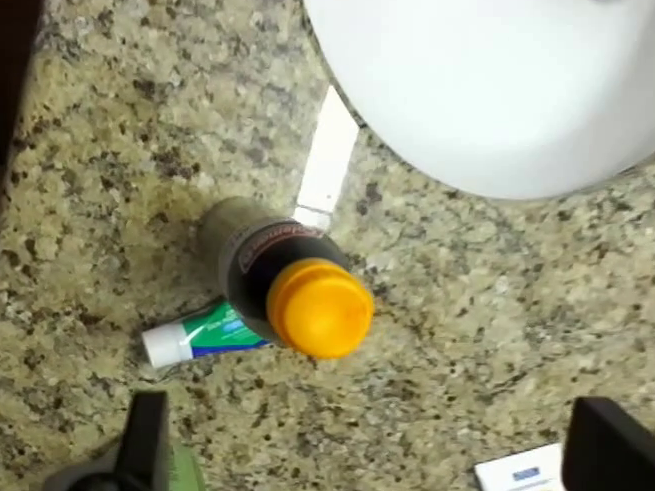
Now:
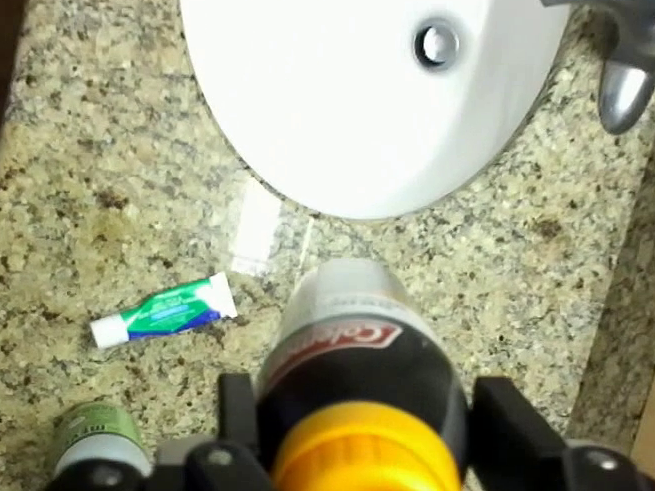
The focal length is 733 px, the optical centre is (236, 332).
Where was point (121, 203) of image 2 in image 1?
[189, 171]
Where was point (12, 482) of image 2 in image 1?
out of view
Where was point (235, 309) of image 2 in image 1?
hidden
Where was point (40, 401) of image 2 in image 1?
[74, 429]
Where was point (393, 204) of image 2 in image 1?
[551, 178]
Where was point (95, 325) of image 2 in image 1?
[148, 336]
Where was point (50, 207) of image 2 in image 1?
[93, 174]
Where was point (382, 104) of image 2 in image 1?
[557, 39]
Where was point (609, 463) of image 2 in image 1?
on the gripper
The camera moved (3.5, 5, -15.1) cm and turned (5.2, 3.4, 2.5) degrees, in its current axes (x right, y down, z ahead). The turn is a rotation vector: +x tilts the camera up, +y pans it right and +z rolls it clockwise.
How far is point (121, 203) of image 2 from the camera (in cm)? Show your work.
Same point in image 1: (189, 171)
Lens distortion: small
With the camera's turn undone = (189, 171) rotated by (-5.2, -3.4, -2.5) degrees = (141, 242)
Disparity in y = 242 - 203 = 39 px
Pixels from centre = 242 - 332 = -90 px
Depth = (focal length * move down - pixels from centre * move ahead) / disparity = (733 * 5 - (-90) * (-15.1)) / 39 = (3665 - 1359) / 39 = 2306 / 39 = 59.1 cm
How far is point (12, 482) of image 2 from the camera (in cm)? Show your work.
Same point in image 1: out of view, so can't triangulate
Depth by eye: about 59.7 cm
